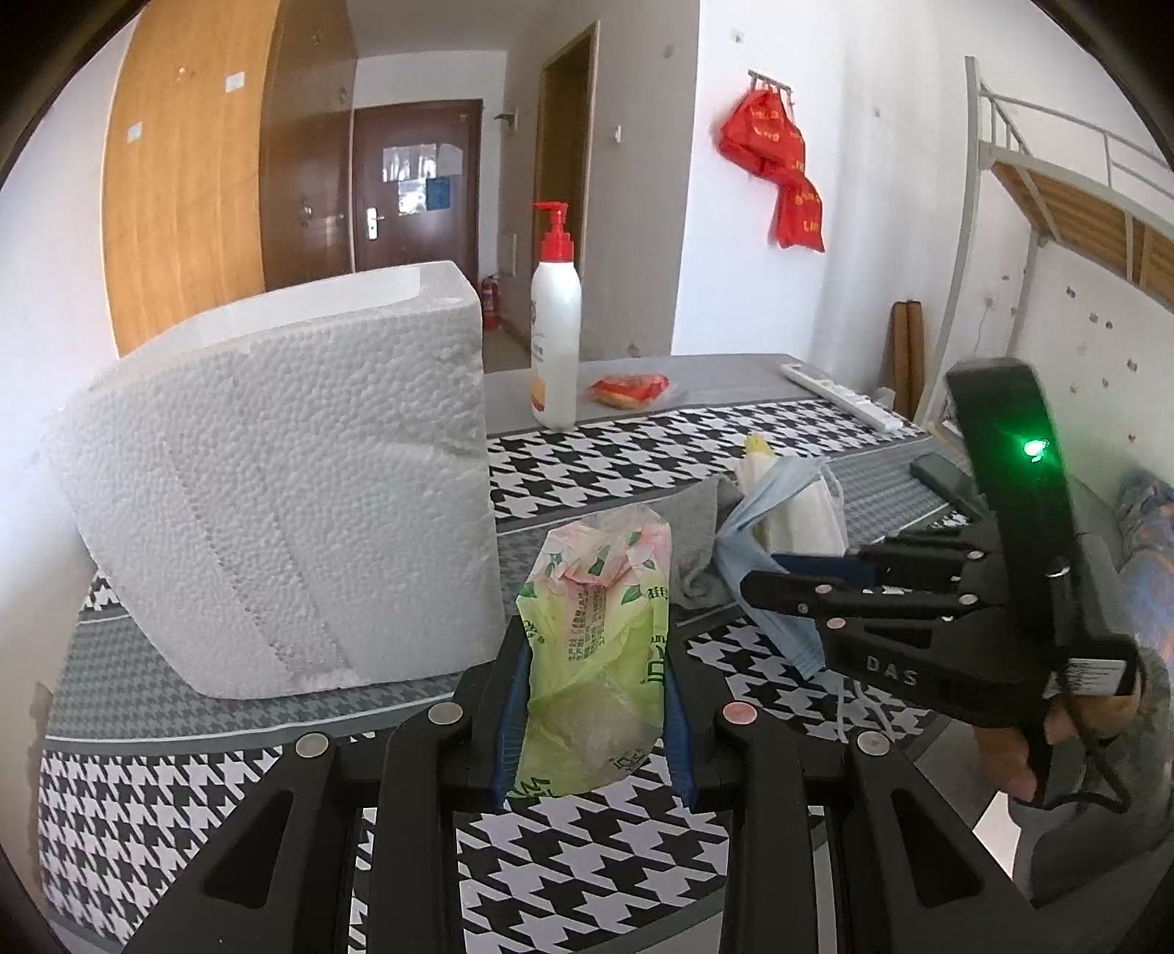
Edge to edge, the green tissue packet spans 32 mm.
Of the dark phone and the green tissue packet, the more distant from the viewpoint is the dark phone.
Along the camera's viewing axis, the white foam block is 119 mm out.
